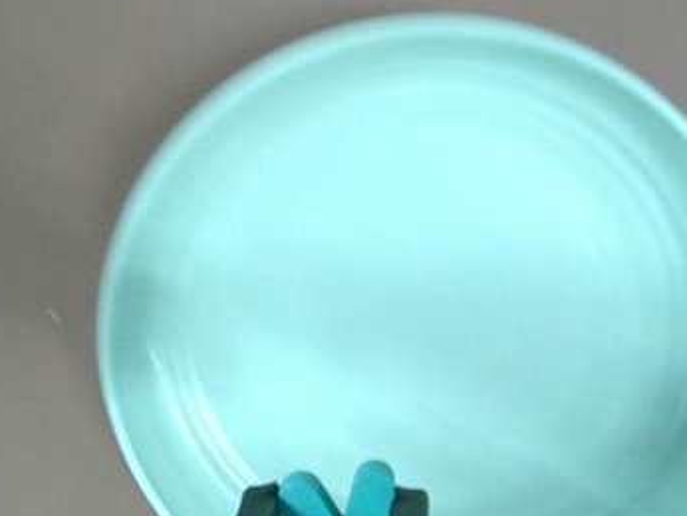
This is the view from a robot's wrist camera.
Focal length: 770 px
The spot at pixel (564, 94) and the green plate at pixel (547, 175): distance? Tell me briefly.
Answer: roughly 2.5 centimeters
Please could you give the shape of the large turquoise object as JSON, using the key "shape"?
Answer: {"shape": "round"}
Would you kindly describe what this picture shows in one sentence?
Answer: A shiny, empty turquoise plate rests on a plain grey-brown surface, with the two teal fingertips of a gripper visible at the bottom edge.
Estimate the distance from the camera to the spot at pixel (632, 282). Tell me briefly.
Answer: 23.1 centimeters or so.
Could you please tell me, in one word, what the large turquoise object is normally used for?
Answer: Eating
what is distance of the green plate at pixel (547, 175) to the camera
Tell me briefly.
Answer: Around 22.5 centimeters.
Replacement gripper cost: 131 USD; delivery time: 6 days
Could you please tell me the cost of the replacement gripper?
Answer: The replacement gripper costs 131 USD.
